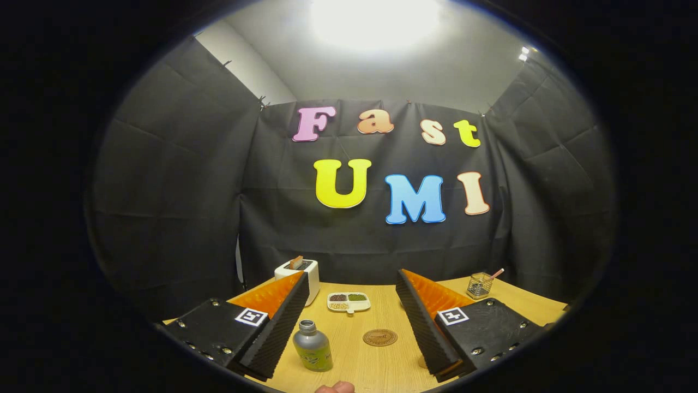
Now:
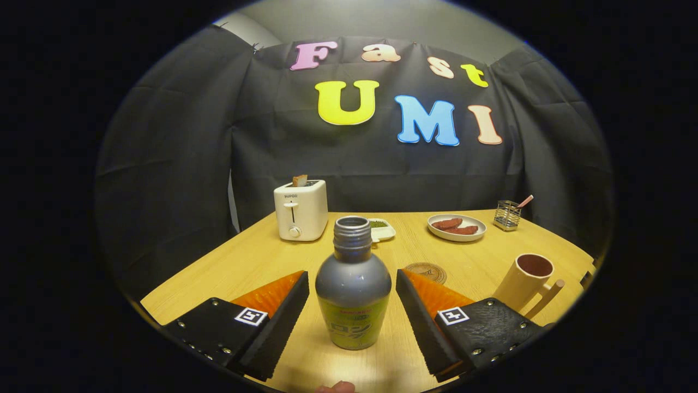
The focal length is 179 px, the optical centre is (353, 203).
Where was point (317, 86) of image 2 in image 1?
[316, 164]
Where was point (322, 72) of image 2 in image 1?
[321, 147]
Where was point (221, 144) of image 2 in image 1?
[231, 211]
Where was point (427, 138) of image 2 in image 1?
[414, 218]
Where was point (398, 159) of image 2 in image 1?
[386, 239]
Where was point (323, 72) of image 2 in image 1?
[321, 147]
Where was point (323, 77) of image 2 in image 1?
[321, 153]
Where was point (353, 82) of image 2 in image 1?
[347, 161]
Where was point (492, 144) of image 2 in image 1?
[478, 214]
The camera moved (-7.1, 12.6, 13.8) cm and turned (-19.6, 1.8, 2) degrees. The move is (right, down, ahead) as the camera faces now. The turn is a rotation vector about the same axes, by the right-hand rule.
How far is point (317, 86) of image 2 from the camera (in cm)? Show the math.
Same point in image 1: (316, 164)
Lens distortion: too large to triangulate
Estimated depth ≈ 70.4 cm
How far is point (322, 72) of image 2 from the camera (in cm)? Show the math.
Same point in image 1: (321, 147)
Lens distortion: too large to triangulate
Estimated depth ≈ 68.9 cm
